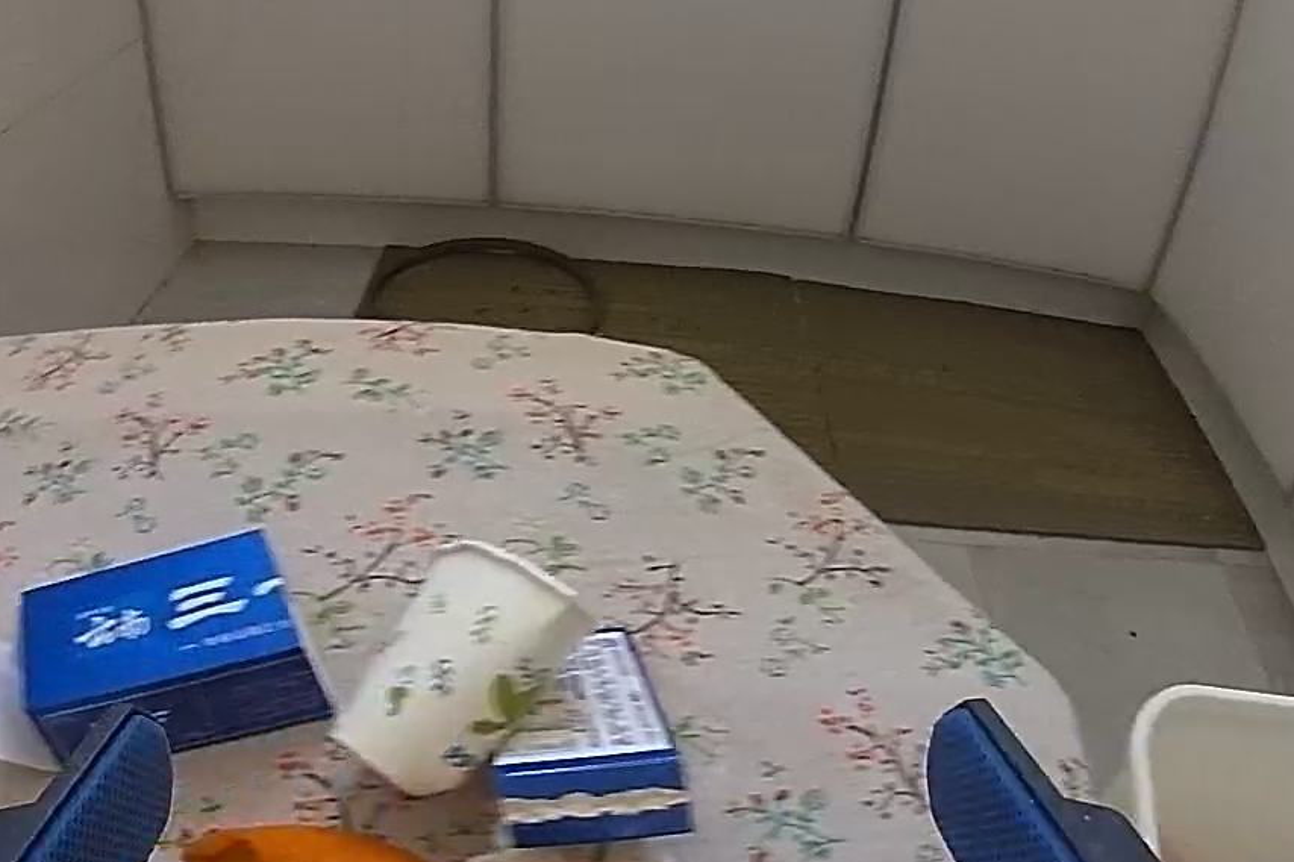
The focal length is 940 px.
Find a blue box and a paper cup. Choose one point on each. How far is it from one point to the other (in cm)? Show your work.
Blue box: at (188, 632), depth ≈ 30.6 cm
Paper cup: at (491, 626), depth ≈ 29.0 cm
Gap across the image ≈ 10.8 cm
Depth gap = 30.6 − 29.0 = 1.6 cm
Straight-line distance = √(gap across the image² + depth gap²) = √(10.8² + 1.6²) = 10.9 cm
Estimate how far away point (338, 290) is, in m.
1.041
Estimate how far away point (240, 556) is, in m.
0.330
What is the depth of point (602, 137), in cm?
95.4
